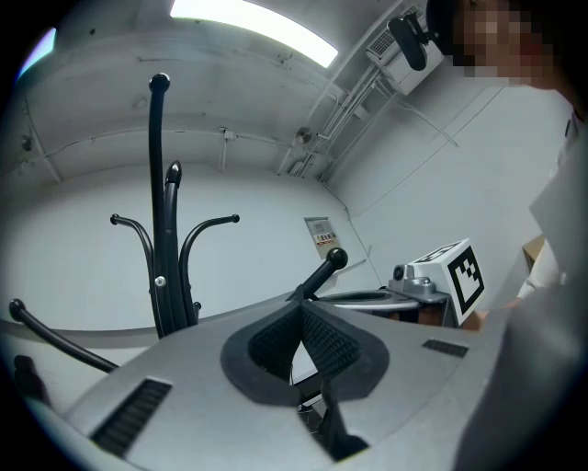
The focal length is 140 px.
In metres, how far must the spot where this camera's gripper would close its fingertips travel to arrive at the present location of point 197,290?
1.068

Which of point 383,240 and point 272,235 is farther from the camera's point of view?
point 383,240

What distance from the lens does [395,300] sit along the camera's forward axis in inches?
4.47

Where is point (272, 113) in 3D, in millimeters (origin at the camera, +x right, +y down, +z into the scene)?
(-280, -1376, 1283)

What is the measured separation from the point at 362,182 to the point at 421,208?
882 millimetres

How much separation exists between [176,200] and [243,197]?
4.291 ft

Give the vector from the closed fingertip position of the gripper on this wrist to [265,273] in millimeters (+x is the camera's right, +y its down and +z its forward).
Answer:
(-276, 281, 1020)

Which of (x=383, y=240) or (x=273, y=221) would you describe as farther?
(x=383, y=240)

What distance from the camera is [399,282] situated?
14.8 cm

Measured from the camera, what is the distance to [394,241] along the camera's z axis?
5.244ft

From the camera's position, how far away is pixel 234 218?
1.036 feet

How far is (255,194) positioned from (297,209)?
0.522 meters

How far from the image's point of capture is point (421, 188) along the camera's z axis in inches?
49.90

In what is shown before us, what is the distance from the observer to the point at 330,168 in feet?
6.888

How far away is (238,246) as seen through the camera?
1.127 meters

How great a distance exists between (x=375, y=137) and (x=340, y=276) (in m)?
1.961

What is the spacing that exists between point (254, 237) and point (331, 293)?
3.365 feet

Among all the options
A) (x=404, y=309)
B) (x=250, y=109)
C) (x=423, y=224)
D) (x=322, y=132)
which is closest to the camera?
(x=404, y=309)

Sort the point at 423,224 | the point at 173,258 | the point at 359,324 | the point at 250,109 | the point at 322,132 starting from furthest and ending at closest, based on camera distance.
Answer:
the point at 322,132 > the point at 423,224 > the point at 250,109 > the point at 173,258 > the point at 359,324

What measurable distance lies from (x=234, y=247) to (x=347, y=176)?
1.924 m

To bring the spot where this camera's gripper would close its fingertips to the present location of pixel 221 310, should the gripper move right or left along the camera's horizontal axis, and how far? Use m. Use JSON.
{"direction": "left", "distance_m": 0.536}

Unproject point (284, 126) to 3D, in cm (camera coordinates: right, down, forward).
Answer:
(-15.5, -132.9, 146.4)

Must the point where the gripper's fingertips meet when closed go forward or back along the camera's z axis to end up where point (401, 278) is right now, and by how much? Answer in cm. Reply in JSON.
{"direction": "forward", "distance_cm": 3.5}

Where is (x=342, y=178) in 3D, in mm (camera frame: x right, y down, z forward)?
(739, -916, 2122)

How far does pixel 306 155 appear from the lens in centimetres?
177.6

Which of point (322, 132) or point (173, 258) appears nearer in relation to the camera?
point (173, 258)

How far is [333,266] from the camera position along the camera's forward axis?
0.136 meters
